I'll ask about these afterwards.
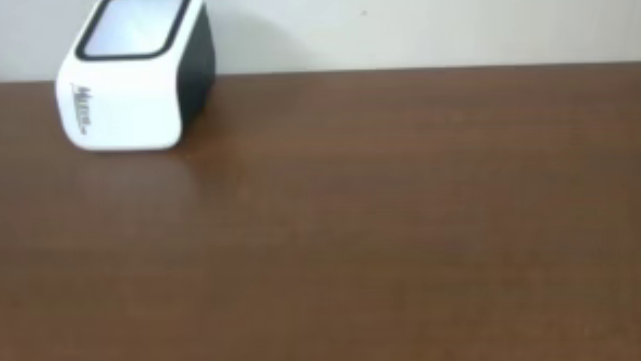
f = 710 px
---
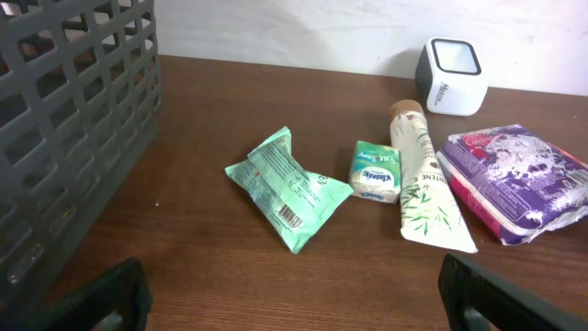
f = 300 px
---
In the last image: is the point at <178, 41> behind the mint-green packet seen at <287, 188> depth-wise Yep.
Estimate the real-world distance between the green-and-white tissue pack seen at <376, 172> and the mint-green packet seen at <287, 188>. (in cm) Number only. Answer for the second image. 10.6
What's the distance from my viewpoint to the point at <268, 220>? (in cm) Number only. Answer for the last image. 28.3
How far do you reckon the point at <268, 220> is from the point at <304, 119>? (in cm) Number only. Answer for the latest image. 20.8
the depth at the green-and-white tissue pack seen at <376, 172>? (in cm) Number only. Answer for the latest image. 32.4
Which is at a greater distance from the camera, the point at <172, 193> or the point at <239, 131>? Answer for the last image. point at <239, 131>
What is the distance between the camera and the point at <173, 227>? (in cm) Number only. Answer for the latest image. 28.2
